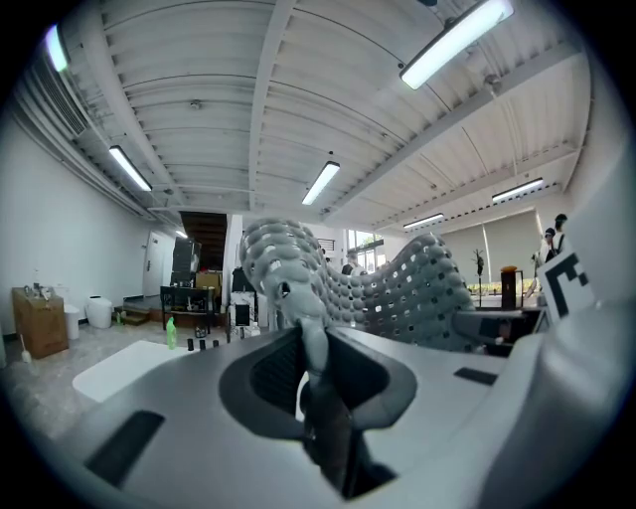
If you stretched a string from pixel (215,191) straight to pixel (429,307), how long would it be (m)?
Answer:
Roughly 3.642 m.
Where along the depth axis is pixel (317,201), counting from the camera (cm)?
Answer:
Roughly 326.5 cm from the viewpoint.
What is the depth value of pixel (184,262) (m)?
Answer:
Maybe 2.713 m.
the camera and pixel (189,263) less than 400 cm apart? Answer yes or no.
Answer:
Yes
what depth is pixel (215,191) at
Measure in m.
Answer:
2.651 m or so.
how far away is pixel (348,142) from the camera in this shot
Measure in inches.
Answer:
I'd estimate 65.8 in.
